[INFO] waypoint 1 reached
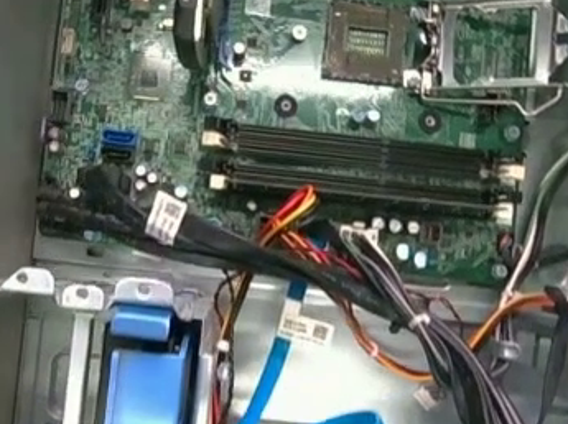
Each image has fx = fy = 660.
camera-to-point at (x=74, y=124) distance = 332 mm.
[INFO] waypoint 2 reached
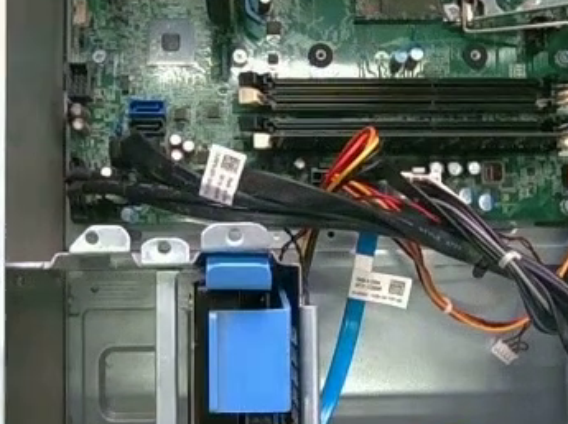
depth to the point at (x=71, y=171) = 287 mm.
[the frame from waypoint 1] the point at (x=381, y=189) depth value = 333 mm.
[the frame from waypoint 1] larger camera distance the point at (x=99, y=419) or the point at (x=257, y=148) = The point at (x=257, y=148).
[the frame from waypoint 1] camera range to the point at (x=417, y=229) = 333 mm.
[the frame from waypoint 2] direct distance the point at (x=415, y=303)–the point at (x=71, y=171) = 177 mm.
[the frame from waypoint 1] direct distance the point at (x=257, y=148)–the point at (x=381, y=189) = 65 mm.
